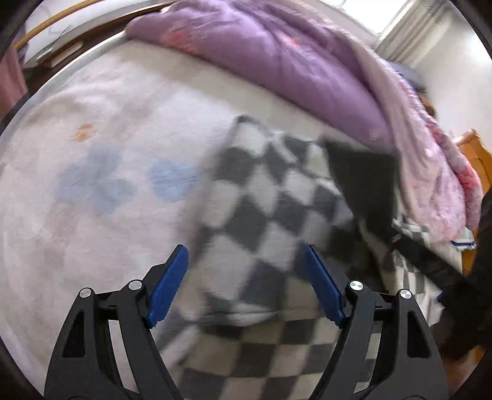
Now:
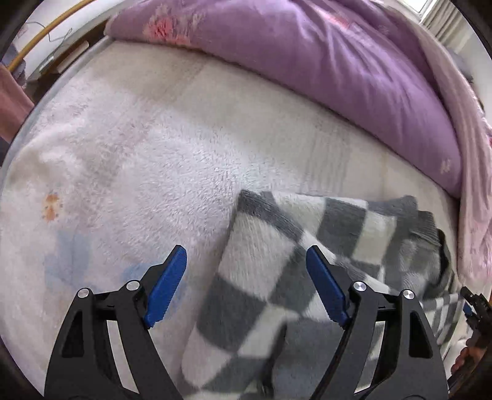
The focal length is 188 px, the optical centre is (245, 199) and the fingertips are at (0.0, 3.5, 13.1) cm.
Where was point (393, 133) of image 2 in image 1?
[328, 111]
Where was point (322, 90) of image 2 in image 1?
[278, 84]
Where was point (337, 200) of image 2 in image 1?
[288, 132]
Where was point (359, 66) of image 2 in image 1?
[304, 70]
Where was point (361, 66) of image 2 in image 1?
[306, 71]
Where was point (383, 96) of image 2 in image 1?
[320, 88]
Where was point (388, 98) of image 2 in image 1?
[324, 89]
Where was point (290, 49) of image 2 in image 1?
[258, 60]
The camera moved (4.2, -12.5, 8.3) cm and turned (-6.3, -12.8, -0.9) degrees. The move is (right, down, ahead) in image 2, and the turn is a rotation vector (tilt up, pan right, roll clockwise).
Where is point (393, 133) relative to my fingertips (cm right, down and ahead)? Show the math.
Match in image 1: (328, 111)
Lens distortion: too large to triangulate
Estimated depth ≈ 19.2 cm
Right of the camera ≈ 20.9 cm
Down from the camera ≈ -9.3 cm
Offset = (right, down, depth) − fingertips = (20.9, -9.3, 19.2) − (0.0, 3.5, 13.1) = (20.9, -12.8, 6.1) cm
If I closed now, would that point be between the fingertips? no
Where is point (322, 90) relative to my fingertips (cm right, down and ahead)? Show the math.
Match in image 1: (278, 84)
Lens distortion: too large to triangulate
Estimated depth ≈ 19.5 cm
Right of the camera ≈ 9.7 cm
Down from the camera ≈ -13.9 cm
Offset = (right, down, depth) − fingertips = (9.7, -13.9, 19.5) − (0.0, 3.5, 13.1) = (9.7, -17.4, 6.4) cm
If I closed now, would that point be between the fingertips? no
